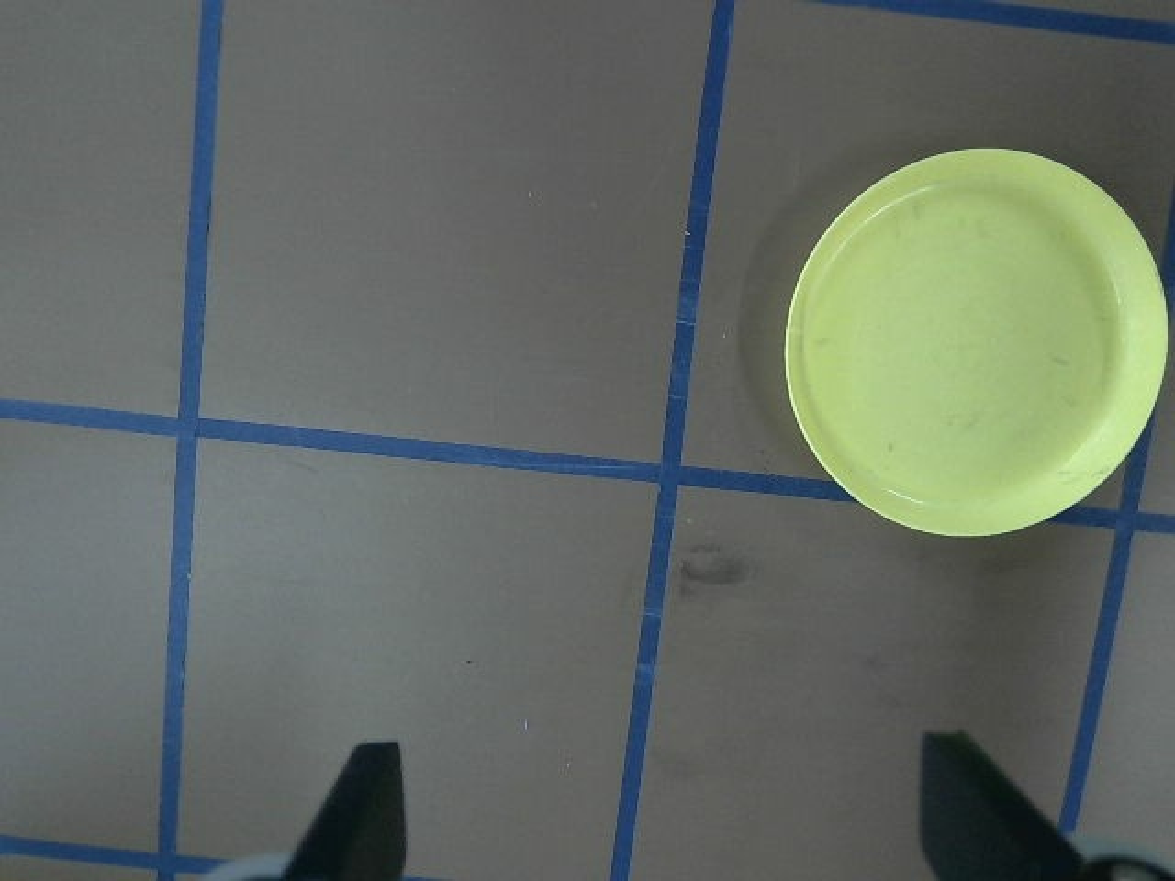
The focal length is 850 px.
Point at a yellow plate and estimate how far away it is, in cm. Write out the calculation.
Location: (977, 347)
Edges: (837, 481), (1115, 203)
Size in the image = √((1115 - 837)² + (481 - 203)²) = 393 px
Physical size ≈ 18.5 cm
Distance from the camera = focal length × physical size / size in the image = 850 × 18.5 / 393 = 40.0 cm
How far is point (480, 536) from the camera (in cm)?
43.5
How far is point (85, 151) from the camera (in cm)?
41.0
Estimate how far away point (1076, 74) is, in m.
0.408
